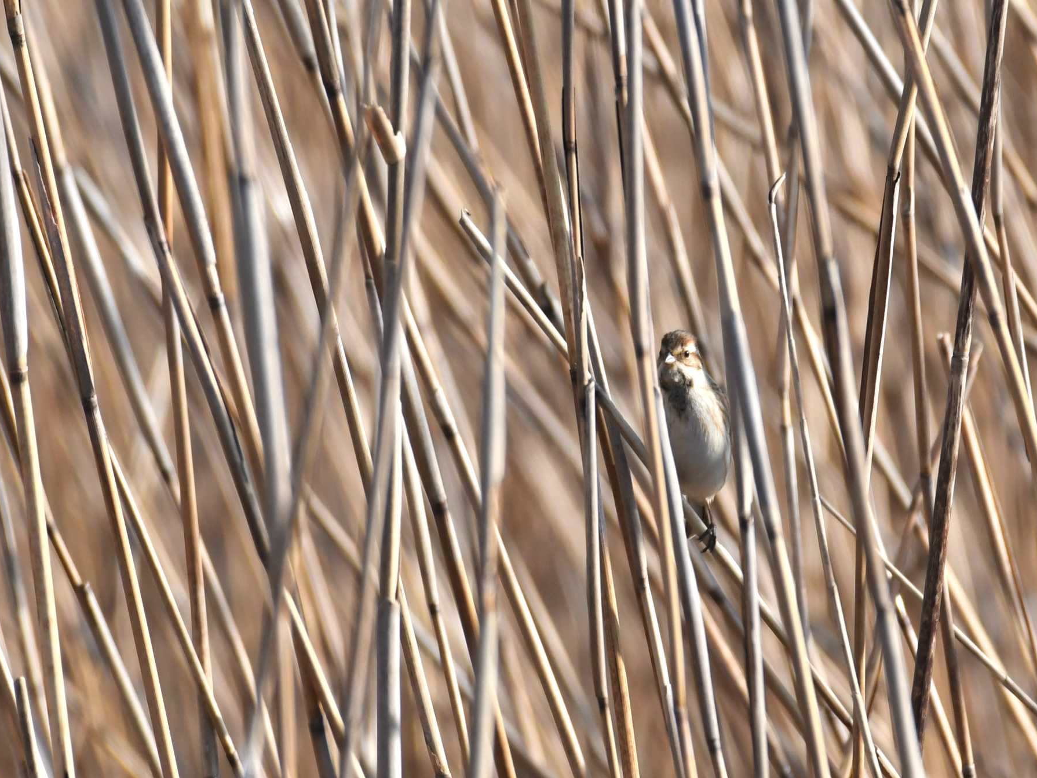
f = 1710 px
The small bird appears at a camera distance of 855 millimeters.
